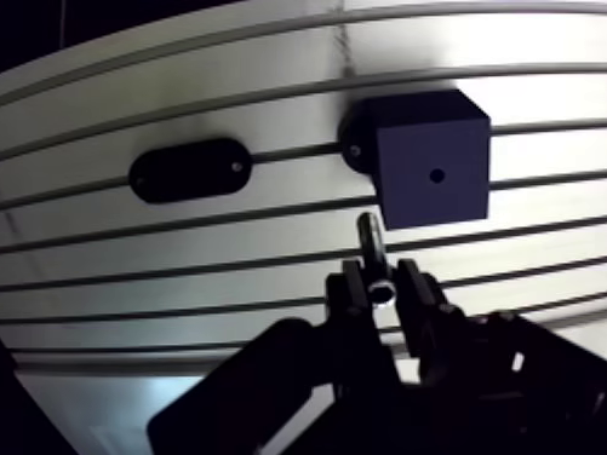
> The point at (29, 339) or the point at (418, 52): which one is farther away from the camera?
point at (29, 339)
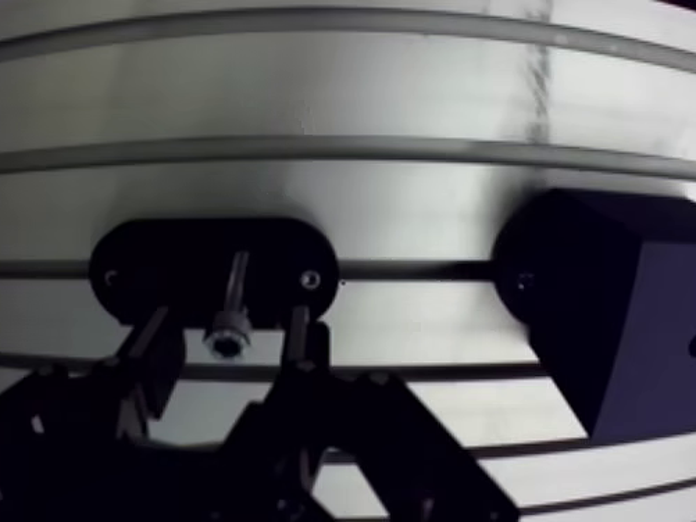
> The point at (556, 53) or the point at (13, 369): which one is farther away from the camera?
point at (13, 369)
